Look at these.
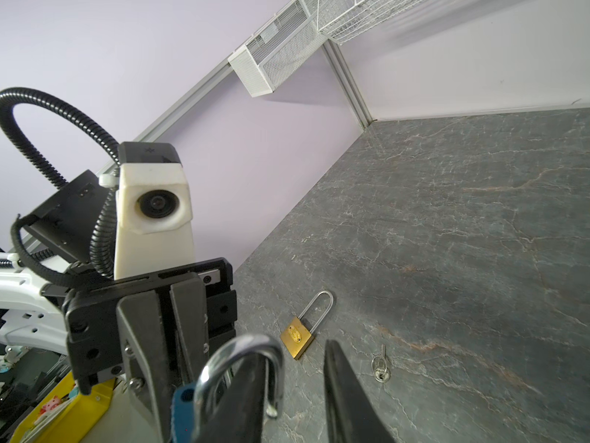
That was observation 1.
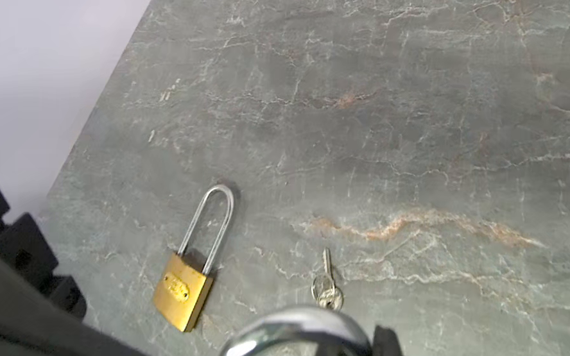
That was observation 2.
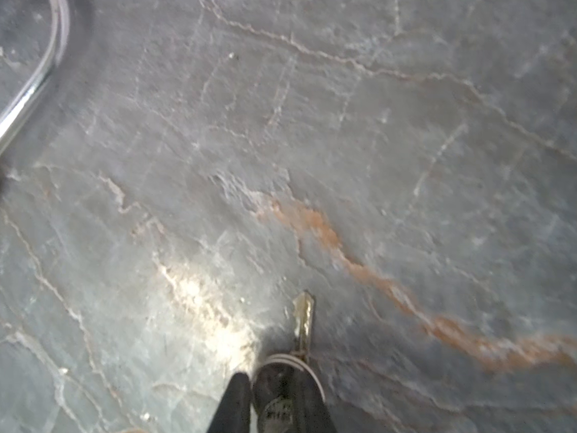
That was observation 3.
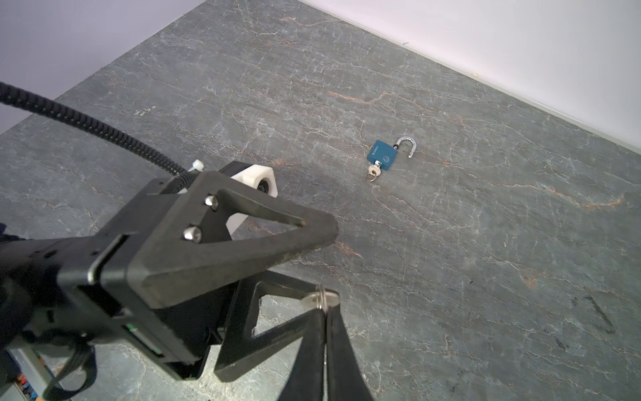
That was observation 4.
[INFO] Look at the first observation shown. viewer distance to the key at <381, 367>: 33.2 centimetres
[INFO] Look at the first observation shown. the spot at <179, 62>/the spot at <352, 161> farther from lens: the spot at <352, 161>
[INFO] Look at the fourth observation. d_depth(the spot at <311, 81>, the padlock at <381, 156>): 8.4 centimetres
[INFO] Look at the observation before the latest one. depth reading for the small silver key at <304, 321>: 10.3 centimetres
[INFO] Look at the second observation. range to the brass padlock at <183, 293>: 41.0 centimetres
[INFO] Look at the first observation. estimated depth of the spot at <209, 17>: 59.2 centimetres
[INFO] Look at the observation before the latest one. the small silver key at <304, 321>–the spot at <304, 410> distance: 2.6 centimetres
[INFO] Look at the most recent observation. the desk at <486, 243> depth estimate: 31.1 centimetres
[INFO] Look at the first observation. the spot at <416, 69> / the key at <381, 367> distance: 61.6 centimetres
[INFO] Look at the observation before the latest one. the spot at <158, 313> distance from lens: 11.1 centimetres
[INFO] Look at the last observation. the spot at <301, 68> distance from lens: 44.9 centimetres
